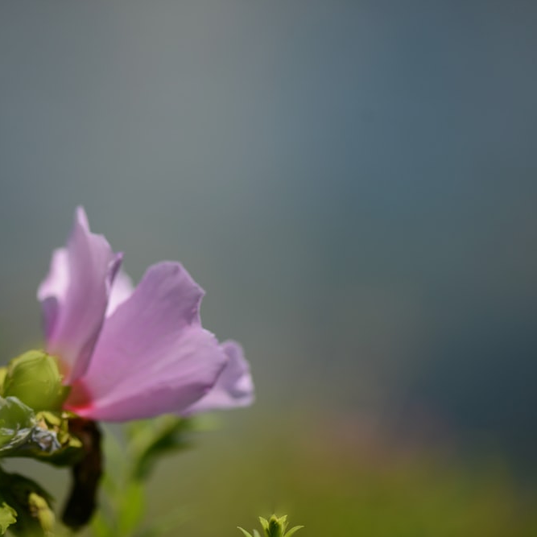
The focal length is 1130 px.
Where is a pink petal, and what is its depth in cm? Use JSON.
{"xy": [76, 295], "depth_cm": 35.0}
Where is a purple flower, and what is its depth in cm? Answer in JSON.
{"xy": [134, 337], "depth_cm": 33.6}
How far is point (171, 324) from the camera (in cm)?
33.5
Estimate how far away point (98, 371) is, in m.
0.338
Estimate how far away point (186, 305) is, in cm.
33.4
